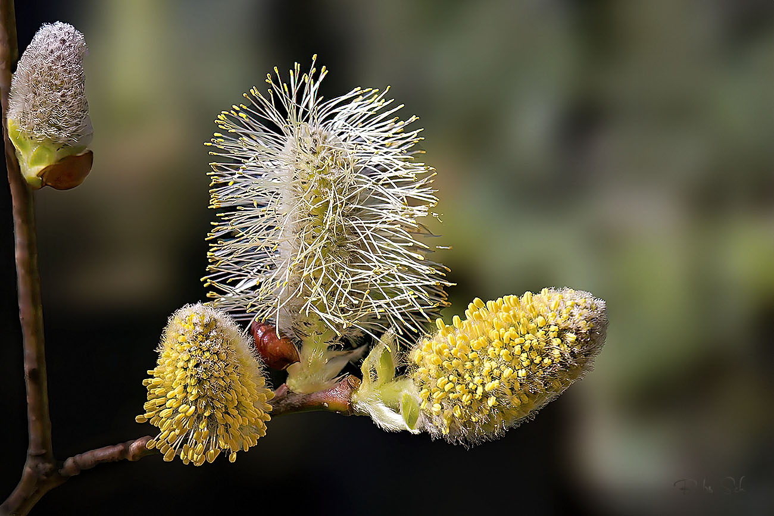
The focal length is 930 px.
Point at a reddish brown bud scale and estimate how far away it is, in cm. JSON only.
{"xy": [67, 171], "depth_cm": 12.5}
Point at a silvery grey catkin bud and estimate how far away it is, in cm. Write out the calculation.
Pixel: (51, 108)
Opposite edges: (51, 23), (51, 185)
Span in pixels = 185 - 23 = 162 px
Actual span: about 2.1 cm
Depth = focal length * actual span / span in pixels = 930 * 2.1 / 162 = 12.1 cm
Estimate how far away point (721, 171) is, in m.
0.160
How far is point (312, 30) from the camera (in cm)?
16.3
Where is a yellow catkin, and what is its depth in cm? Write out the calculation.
Pixel: (505, 361)
Opposite edges: (421, 406), (604, 306)
Span in pixels = sqrt((604 - 421)^2 + (406 - 306)^2) = 209 px
Actual span: about 2.8 cm
Depth = focal length * actual span / span in pixels = 930 * 2.8 / 209 = 12.5 cm
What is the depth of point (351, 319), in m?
0.138
